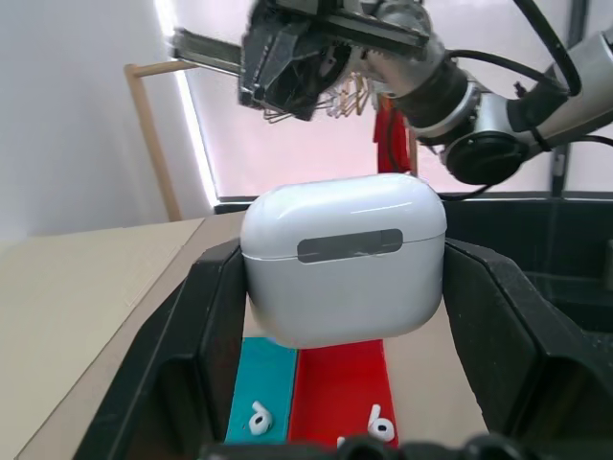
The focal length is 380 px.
the surface at [306, 322] distance to camera:
9.5 centimetres
distance from camera to the surface at [193, 331]:
6.4 centimetres
greater camera distance (the surface at [523, 404], the surface at [400, 213]):
The surface at [400, 213]
the surface at [535, 119] depth value:
30.6 centimetres
range the surface at [400, 213] to the surface at [306, 322]:
3.5 centimetres
the surface at [340, 254] depth (from camera):
9.0 centimetres
the surface at [197, 275] distance from viewpoint:
8.0 centimetres
